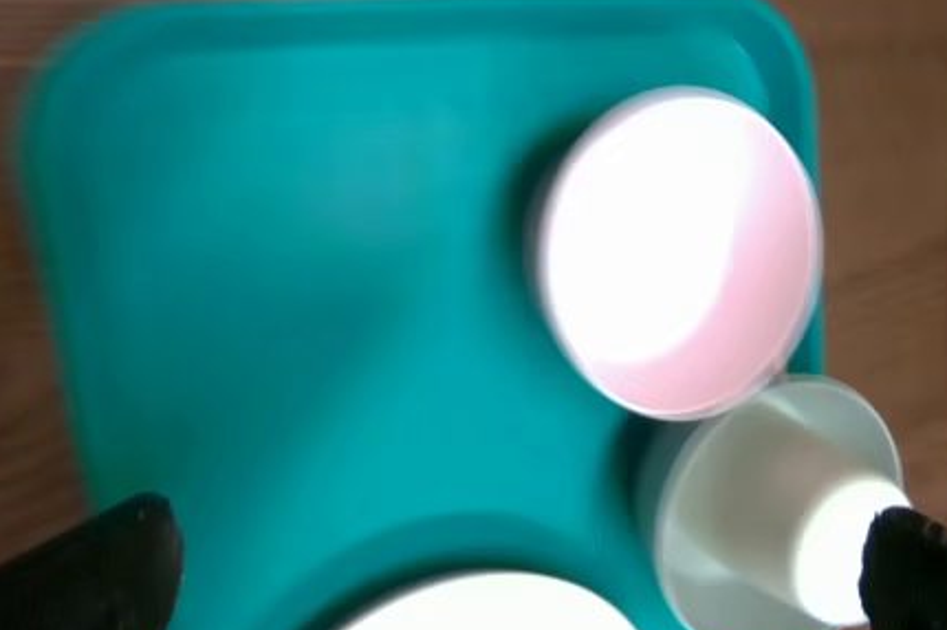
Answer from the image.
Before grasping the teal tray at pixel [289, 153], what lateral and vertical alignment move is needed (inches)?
3.3 in left, then 0.1 in up
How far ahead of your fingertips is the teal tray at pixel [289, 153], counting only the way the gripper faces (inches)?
6.9 in
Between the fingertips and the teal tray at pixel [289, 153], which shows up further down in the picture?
the fingertips
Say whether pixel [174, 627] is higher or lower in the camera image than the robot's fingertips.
lower
